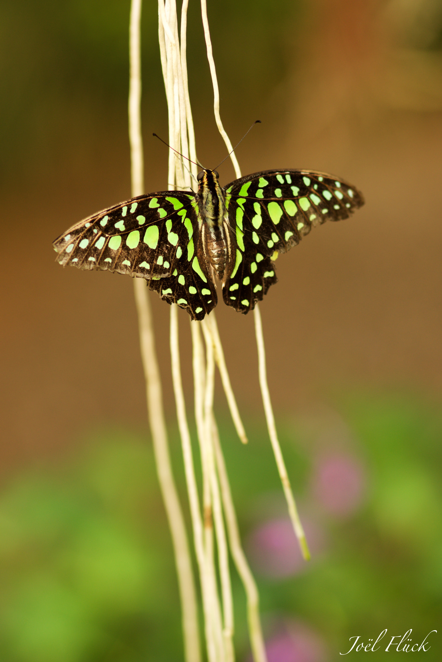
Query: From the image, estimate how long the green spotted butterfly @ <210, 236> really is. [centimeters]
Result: 9.0cm.
